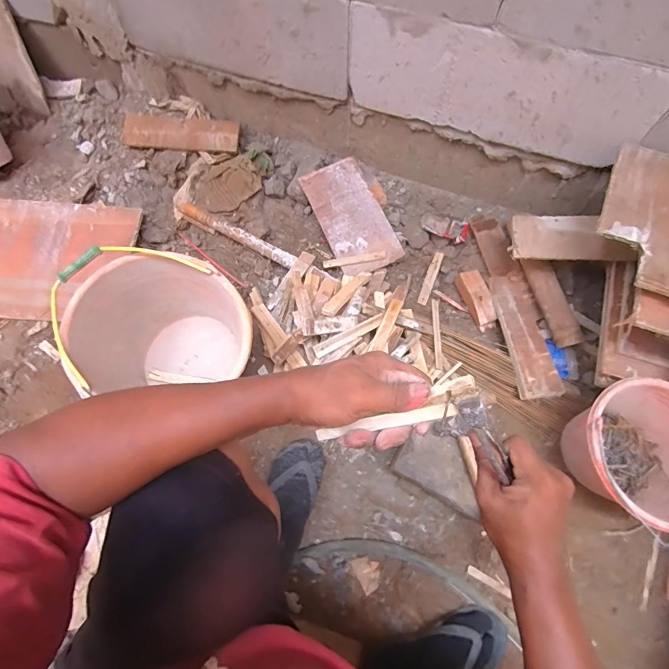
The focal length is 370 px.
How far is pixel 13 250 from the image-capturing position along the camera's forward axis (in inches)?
35.13

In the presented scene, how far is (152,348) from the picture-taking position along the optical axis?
0.847 meters

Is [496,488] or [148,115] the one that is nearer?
[496,488]

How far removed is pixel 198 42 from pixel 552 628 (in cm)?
127.4

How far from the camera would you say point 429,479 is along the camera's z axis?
2.262 ft

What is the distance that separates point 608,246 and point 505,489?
749 millimetres

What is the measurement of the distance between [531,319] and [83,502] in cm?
91.2

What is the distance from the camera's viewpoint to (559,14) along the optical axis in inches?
25.24

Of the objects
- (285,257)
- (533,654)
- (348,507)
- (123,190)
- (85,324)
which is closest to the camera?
(533,654)

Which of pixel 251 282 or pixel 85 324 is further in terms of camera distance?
pixel 251 282

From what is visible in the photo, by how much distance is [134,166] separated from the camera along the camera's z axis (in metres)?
1.057

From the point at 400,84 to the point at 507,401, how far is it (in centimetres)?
75.2

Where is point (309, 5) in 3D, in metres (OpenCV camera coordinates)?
(-0.052, -0.670, 0.753)

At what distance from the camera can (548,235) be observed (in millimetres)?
832

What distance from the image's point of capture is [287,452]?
30.72 inches

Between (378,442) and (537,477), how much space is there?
0.139 meters

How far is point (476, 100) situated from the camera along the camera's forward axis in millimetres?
803

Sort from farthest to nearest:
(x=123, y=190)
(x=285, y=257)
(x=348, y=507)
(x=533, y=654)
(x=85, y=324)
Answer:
(x=123, y=190) → (x=285, y=257) → (x=348, y=507) → (x=85, y=324) → (x=533, y=654)

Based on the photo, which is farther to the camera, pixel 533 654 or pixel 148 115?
pixel 148 115

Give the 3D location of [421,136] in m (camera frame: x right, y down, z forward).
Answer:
(0.220, -0.500, 0.936)

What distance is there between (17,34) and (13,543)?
1.462m

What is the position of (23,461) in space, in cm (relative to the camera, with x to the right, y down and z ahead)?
(-21.7, 8.9, 25.9)

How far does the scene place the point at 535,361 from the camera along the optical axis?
2.745 ft
